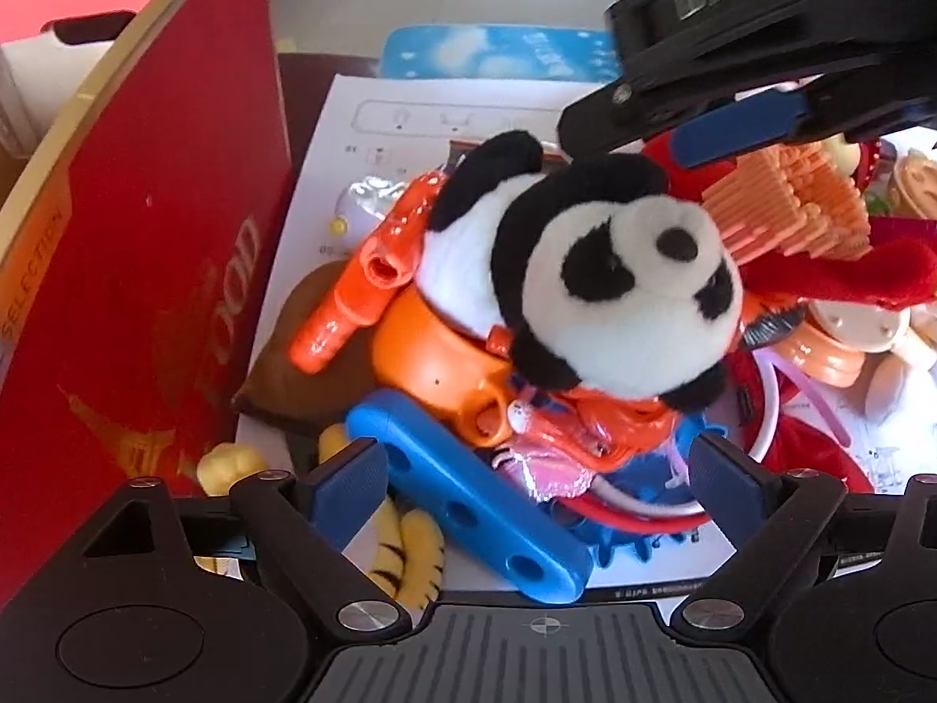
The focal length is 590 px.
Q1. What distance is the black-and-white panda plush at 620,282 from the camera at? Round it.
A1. approximately 17cm

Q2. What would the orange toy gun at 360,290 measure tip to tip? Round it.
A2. approximately 11cm

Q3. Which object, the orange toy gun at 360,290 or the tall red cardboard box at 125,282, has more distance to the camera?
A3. the orange toy gun

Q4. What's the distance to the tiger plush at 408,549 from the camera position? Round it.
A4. approximately 24cm

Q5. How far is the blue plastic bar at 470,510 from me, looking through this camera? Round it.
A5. approximately 24cm

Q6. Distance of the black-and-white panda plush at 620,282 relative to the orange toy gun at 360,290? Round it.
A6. approximately 13cm

